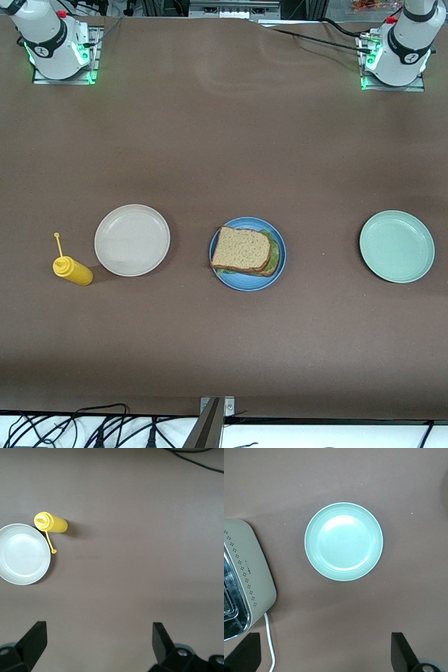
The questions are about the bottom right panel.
How far from the camera would you say the point at (265,623) is? Report lengths in centimetres. Leave out the unit. -> 62.0
how far apart the point at (313,594) and the point at (291,509)
Report lengths in centimetres. Leave out the unit. -> 23.3
Estimate depth: the point at (345,459). Report lengths in centimetres. Leave out the unit. -> 55.2
What is the distance between the point at (335,452) and the point at (385,642), measured point to point? Report lengths in centimetres. Leave out the unit. -> 52.2
